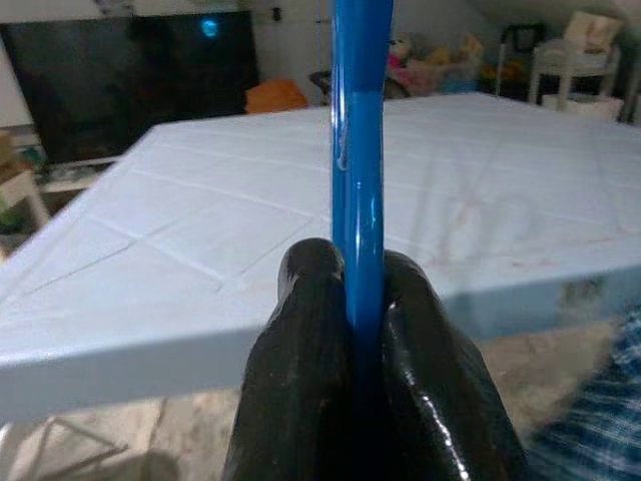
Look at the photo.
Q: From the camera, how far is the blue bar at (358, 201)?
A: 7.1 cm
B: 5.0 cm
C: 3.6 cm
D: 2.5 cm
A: A: 7.1 cm
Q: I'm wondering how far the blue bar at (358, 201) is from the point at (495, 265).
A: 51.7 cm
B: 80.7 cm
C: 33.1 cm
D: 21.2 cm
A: D: 21.2 cm
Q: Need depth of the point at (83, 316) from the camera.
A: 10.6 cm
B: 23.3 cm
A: B: 23.3 cm
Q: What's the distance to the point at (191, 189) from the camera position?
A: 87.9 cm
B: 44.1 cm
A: B: 44.1 cm
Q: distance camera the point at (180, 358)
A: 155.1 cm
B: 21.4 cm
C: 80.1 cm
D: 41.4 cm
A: B: 21.4 cm
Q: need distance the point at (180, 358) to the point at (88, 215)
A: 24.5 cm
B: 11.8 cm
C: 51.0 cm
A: A: 24.5 cm
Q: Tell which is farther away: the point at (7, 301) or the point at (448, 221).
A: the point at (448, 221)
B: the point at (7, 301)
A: A: the point at (448, 221)
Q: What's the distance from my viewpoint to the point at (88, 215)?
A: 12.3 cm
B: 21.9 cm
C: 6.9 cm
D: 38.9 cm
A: D: 38.9 cm
